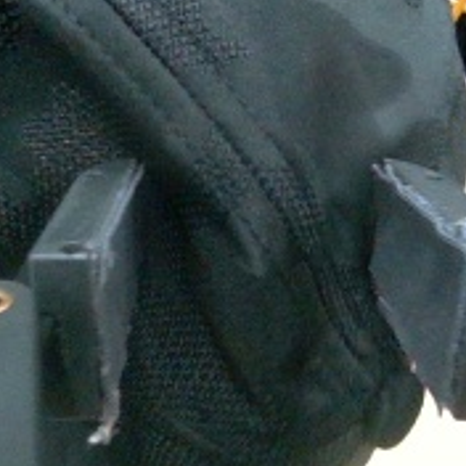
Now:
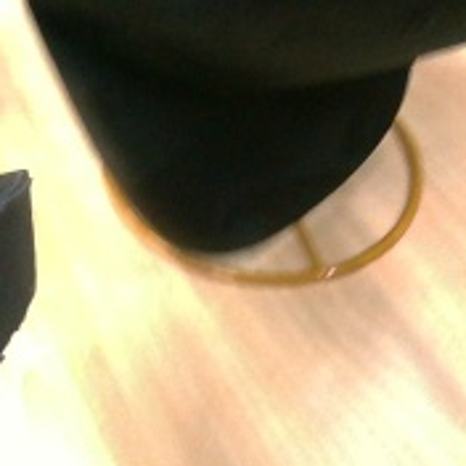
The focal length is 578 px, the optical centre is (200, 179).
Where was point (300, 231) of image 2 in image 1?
hidden
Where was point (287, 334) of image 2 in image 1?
hidden
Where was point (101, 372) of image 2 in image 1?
hidden
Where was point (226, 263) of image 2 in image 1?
hidden
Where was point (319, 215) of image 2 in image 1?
hidden
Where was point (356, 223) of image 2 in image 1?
hidden
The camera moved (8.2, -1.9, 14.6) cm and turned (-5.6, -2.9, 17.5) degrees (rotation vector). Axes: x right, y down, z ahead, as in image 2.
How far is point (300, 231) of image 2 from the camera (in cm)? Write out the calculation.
In image 1: hidden, so can't triangulate
Estimated depth ≈ 26.1 cm
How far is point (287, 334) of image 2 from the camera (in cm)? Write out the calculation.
In image 1: hidden, so can't triangulate
Estimated depth ≈ 22.9 cm
